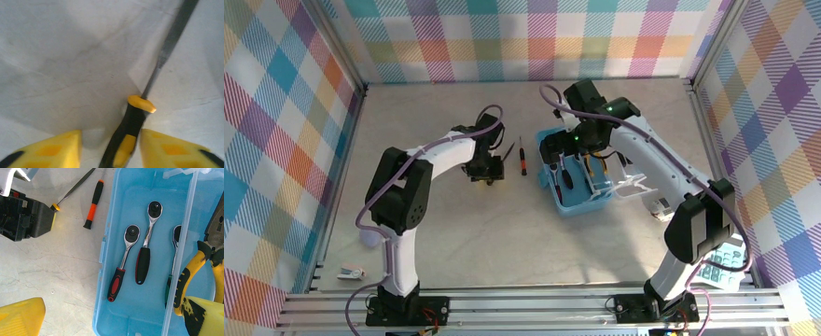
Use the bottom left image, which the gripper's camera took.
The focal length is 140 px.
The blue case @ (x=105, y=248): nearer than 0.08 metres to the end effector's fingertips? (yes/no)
No

